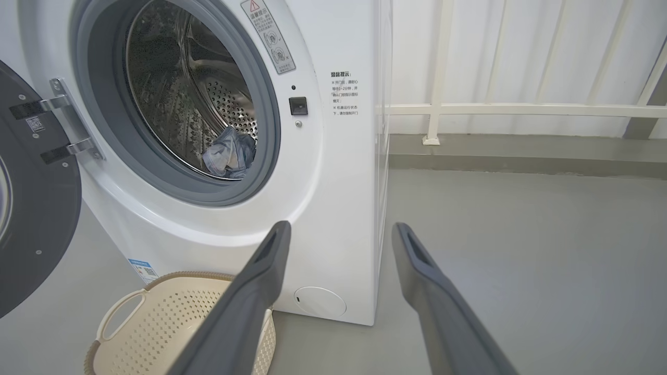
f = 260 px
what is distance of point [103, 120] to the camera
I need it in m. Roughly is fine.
0.38 meters
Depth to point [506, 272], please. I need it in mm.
571 millimeters
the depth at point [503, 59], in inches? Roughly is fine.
34 inches
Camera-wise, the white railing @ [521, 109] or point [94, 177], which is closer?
Point [94, 177]
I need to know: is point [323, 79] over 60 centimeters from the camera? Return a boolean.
False
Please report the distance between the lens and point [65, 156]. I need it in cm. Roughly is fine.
38 centimeters
